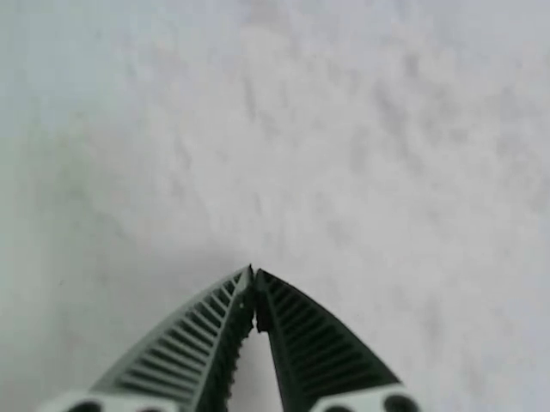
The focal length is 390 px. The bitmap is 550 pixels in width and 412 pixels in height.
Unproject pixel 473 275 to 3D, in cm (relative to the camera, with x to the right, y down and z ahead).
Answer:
(6.7, 2.4, 13.3)

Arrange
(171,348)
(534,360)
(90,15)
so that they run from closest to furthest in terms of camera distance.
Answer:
(171,348), (534,360), (90,15)

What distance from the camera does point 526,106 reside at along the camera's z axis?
139 millimetres

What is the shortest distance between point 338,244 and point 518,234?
0.061m

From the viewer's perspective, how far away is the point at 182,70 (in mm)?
160

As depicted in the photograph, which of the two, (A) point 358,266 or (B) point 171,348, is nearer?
(B) point 171,348

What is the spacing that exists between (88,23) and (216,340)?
15.5 cm

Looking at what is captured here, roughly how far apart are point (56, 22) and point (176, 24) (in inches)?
2.32

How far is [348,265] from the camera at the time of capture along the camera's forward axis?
0.137 m

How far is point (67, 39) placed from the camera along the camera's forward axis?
0.173 meters

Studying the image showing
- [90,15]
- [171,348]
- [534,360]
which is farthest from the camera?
[90,15]

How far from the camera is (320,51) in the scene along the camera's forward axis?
15.1 cm

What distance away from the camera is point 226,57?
0.157 m

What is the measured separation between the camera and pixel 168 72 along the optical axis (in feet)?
0.528

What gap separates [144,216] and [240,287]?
0.060m

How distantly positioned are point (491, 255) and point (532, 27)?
84mm

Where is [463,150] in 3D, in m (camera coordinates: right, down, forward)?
(0.068, -0.020, 0.140)

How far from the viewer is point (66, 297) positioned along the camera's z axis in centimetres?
15.3

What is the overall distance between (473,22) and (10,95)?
0.640 ft

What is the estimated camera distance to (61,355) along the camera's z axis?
15.0 cm

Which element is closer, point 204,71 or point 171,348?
point 171,348

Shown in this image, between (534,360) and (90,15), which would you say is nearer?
(534,360)

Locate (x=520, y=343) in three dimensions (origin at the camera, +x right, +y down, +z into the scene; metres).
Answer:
(0.080, 0.045, 0.128)
